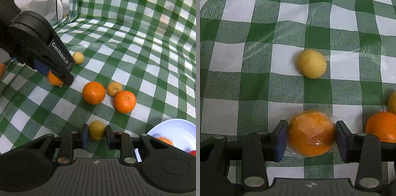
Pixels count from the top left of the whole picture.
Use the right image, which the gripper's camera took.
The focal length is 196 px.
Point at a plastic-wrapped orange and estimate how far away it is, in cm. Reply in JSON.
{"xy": [310, 130], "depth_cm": 13.1}
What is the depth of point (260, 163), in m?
0.07
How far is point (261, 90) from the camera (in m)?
0.17
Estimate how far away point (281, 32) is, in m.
0.20
